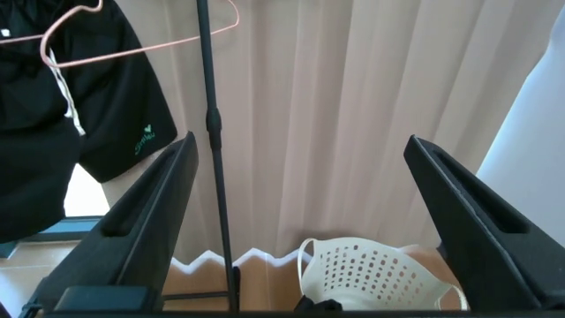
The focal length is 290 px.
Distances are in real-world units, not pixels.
<question>How distant is the spot at x=397, y=171 from the spot at x=285, y=271?</question>
<answer>Roughly 63.4 centimetres.</answer>
<question>Give an estimate of the distance between the spot at x=431, y=106 and the spot at x=287, y=108.</question>
<answer>Roughly 48.4 centimetres.</answer>
<question>Quick one: depth of the spot at x=287, y=108?</question>
<answer>Roughly 88.8 centimetres.</answer>
<question>How far does the spot at x=101, y=144 lie from the point of view of this shot?</question>
<answer>Roughly 67.0 centimetres.</answer>
<question>In this image, is the spot at x=492, y=175 over 200 centimetres away from the camera? Return a boolean.</question>
<answer>False</answer>
<question>How far is the spot at x=492, y=175 away from the spot at x=207, y=120?</question>
<answer>Roughly 105.6 centimetres.</answer>
